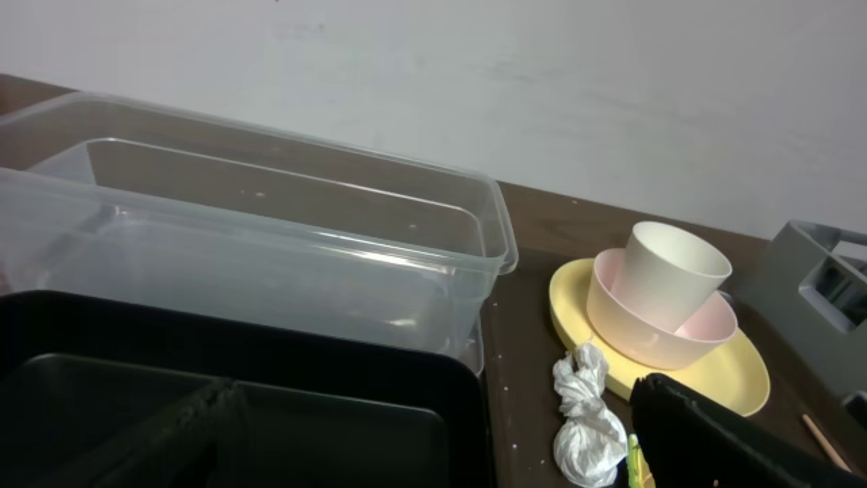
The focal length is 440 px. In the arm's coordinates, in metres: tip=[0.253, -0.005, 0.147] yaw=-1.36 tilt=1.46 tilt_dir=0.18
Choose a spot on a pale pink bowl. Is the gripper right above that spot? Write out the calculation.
Pale pink bowl: pixel (657, 347)
Going straight down, the gripper lands: below the image
Error right in the image ≈ 0.204 m
Error up in the image ≈ 0.178 m
Image right, in the arm's axes = (cos(yaw), sin(yaw)) = (cos(-1.36), sin(-1.36)) = (0.209, -0.978)
Image up, in the arm's axes = (-sin(yaw), cos(yaw)) = (0.978, 0.209)
Move = error right · image right + error up · image up = 0.204 · (0.209, -0.978) + 0.178 · (0.978, 0.209) = (0.217, -0.162) m
Goal = tip + move = (0.253, -0.005) + (0.217, -0.162) = (0.470, -0.167) m
Length of the move = √(0.217² + (-0.162)²) = 0.271 m
Lined up (within 0.02 m)? 0.271 ≥ 0.02, so no
